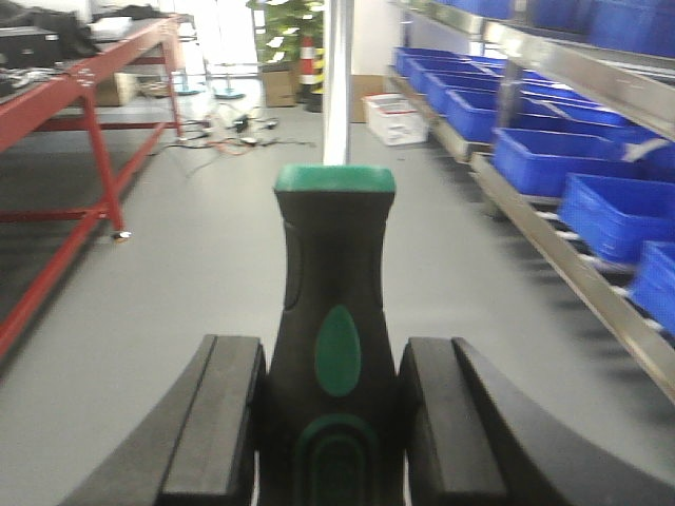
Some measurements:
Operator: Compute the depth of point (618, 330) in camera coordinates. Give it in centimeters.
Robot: 136.1 centimeters
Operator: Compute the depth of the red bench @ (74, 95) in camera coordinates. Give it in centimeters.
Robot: 193.3 centimeters
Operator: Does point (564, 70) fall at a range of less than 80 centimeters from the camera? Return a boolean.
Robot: false
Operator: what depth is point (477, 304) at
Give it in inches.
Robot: 76.6 inches
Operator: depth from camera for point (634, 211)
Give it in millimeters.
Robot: 1854 millimeters
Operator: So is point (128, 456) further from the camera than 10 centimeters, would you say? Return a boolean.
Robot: false
